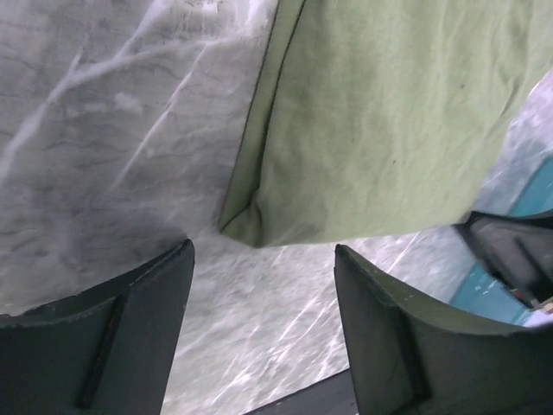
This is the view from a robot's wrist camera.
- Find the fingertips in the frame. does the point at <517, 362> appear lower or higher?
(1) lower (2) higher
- 1
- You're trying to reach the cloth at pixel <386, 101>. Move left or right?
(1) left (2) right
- 2
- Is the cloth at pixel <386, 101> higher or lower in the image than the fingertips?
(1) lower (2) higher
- 2
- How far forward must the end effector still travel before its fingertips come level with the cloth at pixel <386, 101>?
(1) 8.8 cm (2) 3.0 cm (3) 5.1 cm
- 3
